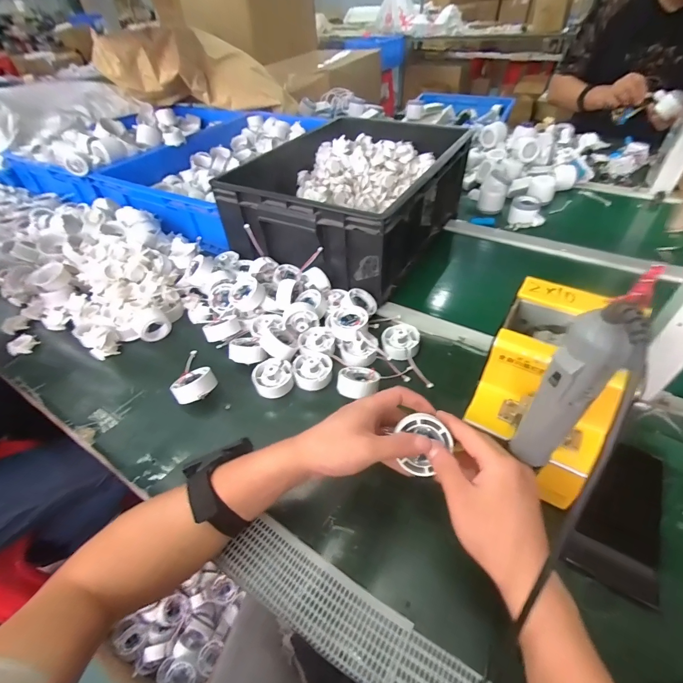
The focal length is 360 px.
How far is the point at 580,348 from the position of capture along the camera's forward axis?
0.675ft

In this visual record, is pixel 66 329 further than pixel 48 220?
No

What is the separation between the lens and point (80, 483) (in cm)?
68.9

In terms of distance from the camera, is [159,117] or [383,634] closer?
[383,634]

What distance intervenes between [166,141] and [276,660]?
1.095m

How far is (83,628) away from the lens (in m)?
0.291

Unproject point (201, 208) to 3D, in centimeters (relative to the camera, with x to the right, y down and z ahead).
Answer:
(-28.1, -26.7, 71.6)

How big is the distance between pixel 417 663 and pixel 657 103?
1463 millimetres

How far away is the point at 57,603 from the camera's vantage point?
0.950 ft

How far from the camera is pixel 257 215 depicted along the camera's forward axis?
0.603 m

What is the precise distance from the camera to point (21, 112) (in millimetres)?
1003

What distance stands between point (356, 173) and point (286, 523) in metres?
0.728

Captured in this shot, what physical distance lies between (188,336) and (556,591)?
1.848 feet

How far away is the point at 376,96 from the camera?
1962 mm

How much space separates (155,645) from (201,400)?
62.1cm

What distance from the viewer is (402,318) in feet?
1.956

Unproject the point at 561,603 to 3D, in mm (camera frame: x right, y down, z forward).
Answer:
(155, 185, 253)

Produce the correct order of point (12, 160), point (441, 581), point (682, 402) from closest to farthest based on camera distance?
point (441, 581) < point (682, 402) < point (12, 160)

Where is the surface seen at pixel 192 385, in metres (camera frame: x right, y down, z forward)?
(-0.198, 0.059, 0.476)

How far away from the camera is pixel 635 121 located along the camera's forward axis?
117.9 cm

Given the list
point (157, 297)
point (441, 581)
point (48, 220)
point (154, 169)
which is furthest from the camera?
point (154, 169)

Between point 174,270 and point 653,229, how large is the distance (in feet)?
3.715

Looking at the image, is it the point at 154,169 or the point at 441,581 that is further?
the point at 154,169
